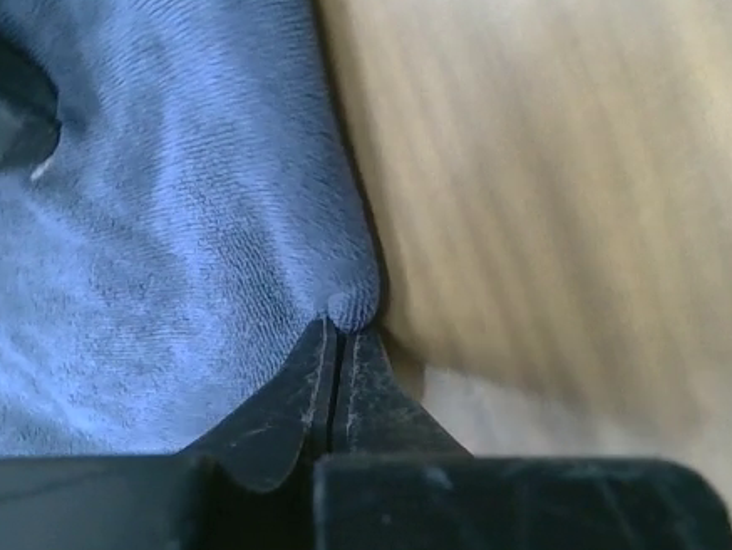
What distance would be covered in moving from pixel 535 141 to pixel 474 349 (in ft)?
0.153

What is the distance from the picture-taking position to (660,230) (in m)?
0.117

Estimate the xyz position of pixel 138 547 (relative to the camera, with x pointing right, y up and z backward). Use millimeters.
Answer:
(-11, -13, -31)

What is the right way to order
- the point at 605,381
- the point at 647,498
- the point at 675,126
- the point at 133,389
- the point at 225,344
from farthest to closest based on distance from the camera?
the point at 133,389
the point at 225,344
the point at 605,381
the point at 675,126
the point at 647,498

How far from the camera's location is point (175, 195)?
15.3cm

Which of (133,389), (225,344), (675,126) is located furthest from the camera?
(133,389)

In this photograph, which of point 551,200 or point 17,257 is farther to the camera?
point 17,257

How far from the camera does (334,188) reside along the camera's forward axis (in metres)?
0.137

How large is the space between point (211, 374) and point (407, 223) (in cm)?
6.4

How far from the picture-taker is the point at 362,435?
0.083m

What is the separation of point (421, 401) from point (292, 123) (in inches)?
2.74

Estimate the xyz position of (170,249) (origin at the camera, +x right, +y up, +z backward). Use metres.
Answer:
(-0.048, 0.006, -0.159)

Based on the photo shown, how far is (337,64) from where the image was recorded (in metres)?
0.135

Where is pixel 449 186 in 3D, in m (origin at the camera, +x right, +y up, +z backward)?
(0.017, 0.018, -0.132)

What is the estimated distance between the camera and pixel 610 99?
11.3 cm

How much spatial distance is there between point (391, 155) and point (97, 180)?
7.7 cm

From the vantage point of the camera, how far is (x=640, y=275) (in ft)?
0.398

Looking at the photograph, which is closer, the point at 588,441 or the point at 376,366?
the point at 376,366

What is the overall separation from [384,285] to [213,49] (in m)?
0.062

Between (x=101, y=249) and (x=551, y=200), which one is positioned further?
(x=101, y=249)

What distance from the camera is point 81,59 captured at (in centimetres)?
15.4

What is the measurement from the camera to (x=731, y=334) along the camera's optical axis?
11.7 cm
